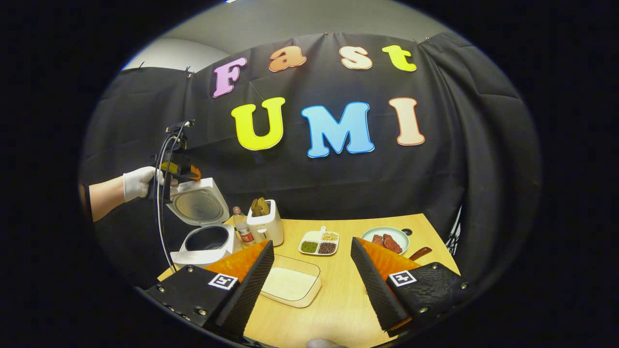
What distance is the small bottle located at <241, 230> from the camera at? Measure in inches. Approximately 22.5 inches.
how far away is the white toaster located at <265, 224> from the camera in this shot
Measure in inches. Maybe 22.0 inches.
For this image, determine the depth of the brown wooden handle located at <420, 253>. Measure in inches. 10.2 inches.
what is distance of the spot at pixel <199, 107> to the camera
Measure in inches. It's 29.4 inches away.
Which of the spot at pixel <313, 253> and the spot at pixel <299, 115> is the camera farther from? The spot at pixel <299, 115>, I'd say.
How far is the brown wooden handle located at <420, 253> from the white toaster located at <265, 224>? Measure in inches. Roughly 20.8 inches.
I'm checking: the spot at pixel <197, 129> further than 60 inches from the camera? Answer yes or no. no
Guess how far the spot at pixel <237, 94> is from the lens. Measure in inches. 28.7 inches.
